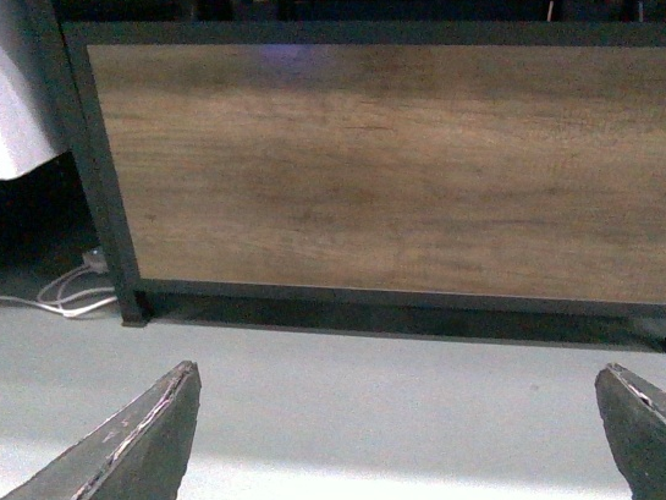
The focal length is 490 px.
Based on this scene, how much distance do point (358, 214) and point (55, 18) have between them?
1.684ft

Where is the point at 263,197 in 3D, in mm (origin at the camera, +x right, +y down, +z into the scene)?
(-112, -84, 797)

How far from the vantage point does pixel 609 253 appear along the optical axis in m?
0.759

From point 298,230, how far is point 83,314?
0.544 metres

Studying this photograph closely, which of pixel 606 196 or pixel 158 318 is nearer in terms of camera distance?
pixel 606 196

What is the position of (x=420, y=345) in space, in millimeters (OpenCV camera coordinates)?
(164, 178, 896)

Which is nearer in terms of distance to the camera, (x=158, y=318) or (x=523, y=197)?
(x=523, y=197)

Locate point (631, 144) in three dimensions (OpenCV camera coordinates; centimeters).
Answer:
(42.6, -15.0, 67.9)

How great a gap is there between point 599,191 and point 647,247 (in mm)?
132

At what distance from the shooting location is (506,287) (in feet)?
2.667

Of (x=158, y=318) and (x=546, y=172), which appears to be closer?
(x=546, y=172)

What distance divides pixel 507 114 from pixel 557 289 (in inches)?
12.27

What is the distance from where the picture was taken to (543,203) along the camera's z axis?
2.415 ft

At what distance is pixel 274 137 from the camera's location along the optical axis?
2.449ft

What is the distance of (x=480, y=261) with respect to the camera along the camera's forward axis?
0.797m

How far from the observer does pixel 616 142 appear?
680mm

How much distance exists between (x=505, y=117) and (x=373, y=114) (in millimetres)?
188

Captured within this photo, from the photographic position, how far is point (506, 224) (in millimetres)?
761

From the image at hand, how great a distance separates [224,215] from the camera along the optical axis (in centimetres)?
82.4

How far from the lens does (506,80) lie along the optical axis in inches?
26.19

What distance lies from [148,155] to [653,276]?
83.8 cm
